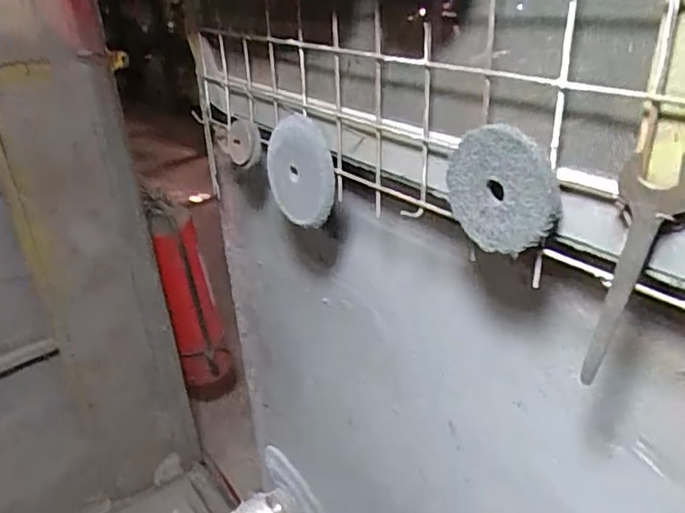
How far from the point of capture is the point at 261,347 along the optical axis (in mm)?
955

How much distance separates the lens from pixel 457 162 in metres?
0.439

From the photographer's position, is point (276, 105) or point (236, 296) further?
point (236, 296)

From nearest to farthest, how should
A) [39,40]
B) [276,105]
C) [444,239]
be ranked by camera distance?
[444,239] < [276,105] < [39,40]

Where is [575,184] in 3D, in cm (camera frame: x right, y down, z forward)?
(15.0, -4.7, 39.5)

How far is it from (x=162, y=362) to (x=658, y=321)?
1.283 metres

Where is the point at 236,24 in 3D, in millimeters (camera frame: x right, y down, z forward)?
(-120, -264, 670)

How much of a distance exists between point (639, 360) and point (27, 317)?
3.822ft

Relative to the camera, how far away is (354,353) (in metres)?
0.755

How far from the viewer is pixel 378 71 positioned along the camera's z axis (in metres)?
0.524

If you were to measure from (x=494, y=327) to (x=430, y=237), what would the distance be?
0.342ft

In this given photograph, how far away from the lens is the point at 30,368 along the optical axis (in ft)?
4.169

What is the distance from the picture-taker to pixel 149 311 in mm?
1431

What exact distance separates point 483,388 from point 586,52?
344mm

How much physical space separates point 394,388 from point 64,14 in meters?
0.929

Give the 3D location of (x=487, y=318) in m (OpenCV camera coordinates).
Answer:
(0.133, 0.057, 0.560)

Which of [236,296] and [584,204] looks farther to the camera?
[236,296]

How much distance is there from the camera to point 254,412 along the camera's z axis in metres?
1.048

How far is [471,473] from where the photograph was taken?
655 millimetres

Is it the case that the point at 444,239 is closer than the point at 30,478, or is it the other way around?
the point at 444,239

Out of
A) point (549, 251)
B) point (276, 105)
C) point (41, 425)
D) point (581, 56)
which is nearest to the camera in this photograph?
point (581, 56)

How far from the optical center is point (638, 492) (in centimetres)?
48.7

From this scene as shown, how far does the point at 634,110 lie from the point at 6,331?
4.038 feet
